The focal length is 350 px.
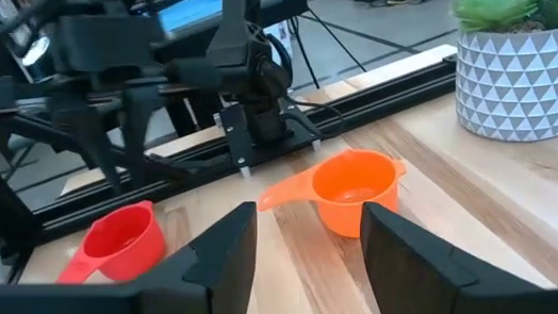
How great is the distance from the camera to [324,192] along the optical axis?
35.9 cm

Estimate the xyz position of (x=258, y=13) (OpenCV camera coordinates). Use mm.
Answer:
(-26, -182, 440)

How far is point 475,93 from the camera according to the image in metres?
0.40

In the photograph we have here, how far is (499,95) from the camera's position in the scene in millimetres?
374

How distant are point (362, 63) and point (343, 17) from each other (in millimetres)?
1624

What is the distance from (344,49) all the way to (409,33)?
0.62 meters

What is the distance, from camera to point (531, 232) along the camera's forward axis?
296mm

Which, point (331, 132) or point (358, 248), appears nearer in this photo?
point (358, 248)

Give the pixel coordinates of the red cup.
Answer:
[119,242]

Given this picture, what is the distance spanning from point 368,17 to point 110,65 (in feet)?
13.72

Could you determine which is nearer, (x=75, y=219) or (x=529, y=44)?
(x=529, y=44)

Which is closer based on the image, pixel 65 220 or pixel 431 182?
pixel 431 182

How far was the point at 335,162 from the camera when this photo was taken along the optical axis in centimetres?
36.8

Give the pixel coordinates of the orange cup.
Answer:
[354, 191]

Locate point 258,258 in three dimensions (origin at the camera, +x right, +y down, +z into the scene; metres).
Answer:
(-0.021, 0.103, 0.351)

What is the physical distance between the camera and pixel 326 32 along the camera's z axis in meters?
3.81

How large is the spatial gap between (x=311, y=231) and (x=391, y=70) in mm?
403

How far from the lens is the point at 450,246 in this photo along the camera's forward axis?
7.5 cm

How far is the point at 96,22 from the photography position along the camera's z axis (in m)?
0.23
